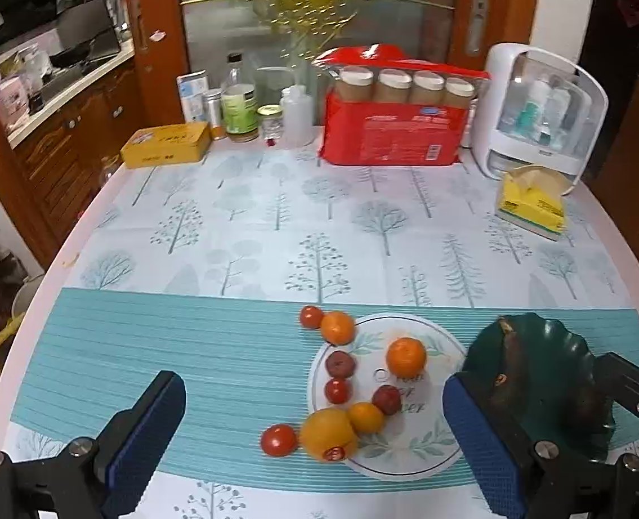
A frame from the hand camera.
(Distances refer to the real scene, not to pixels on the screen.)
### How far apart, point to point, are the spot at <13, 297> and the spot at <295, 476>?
1446 mm

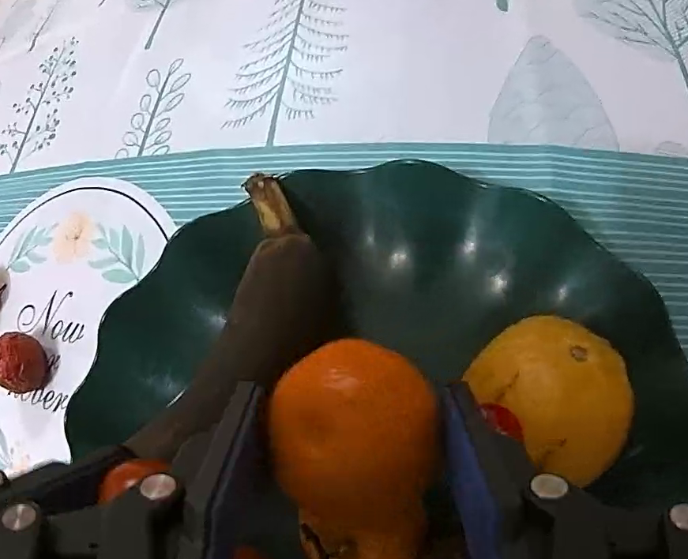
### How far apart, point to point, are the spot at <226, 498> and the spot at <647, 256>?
167 mm

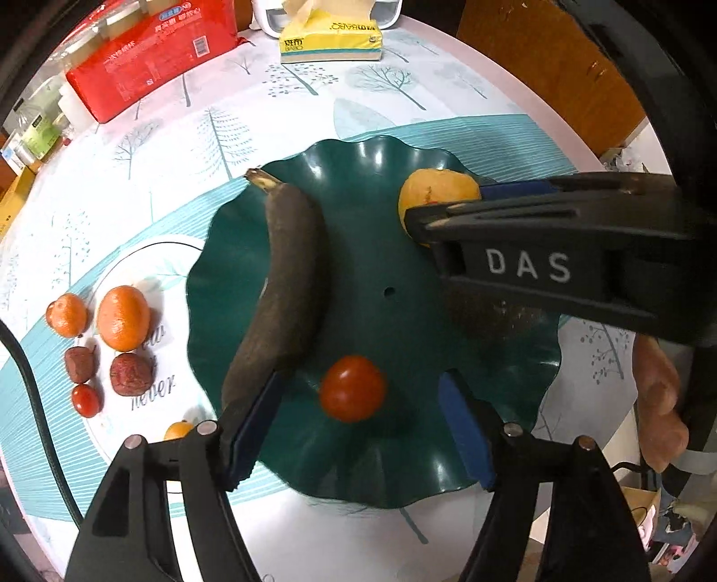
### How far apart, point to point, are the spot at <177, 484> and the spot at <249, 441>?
132 mm

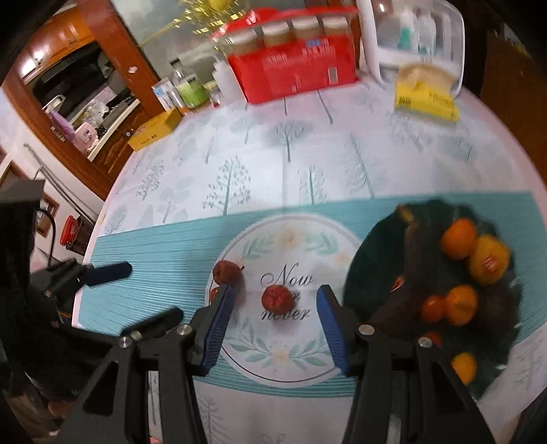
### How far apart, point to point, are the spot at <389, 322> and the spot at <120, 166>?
1643 mm

